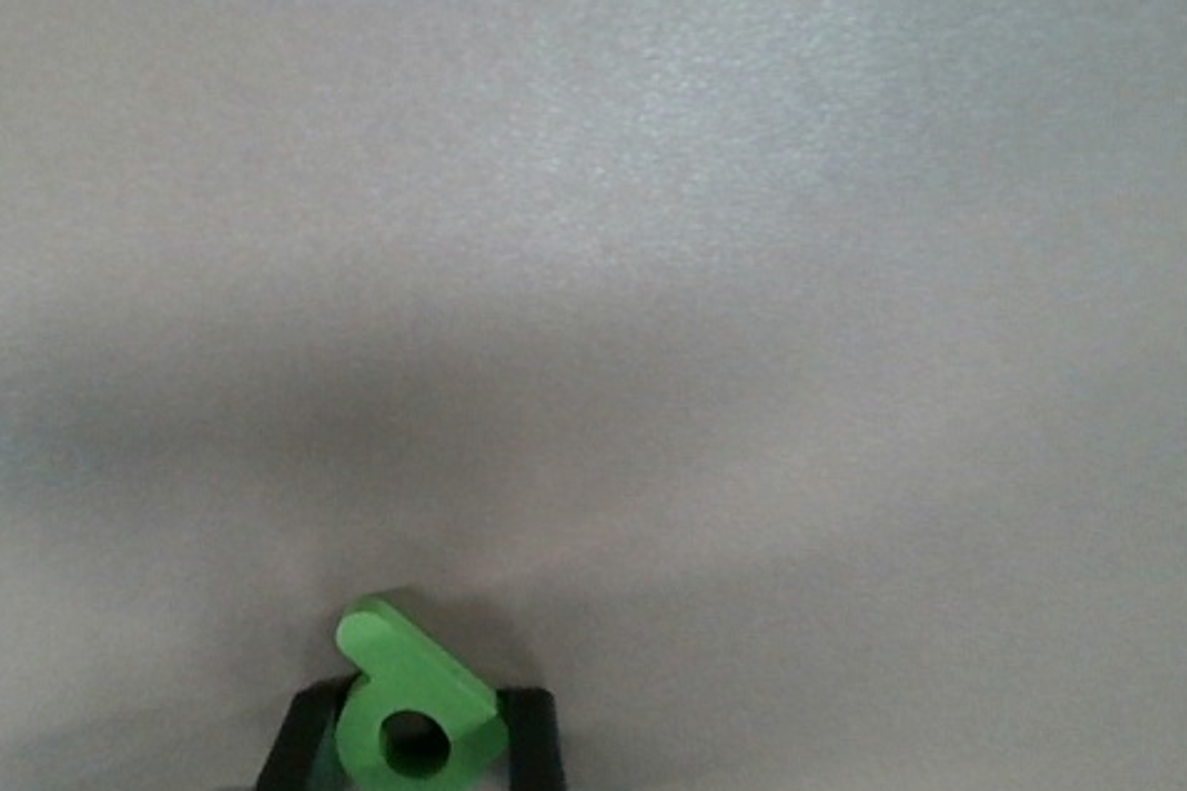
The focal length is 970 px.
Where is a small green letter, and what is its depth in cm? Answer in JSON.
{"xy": [417, 704], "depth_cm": 14.4}
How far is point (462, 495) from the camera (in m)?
0.15
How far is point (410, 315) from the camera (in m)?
0.15
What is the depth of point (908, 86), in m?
0.14
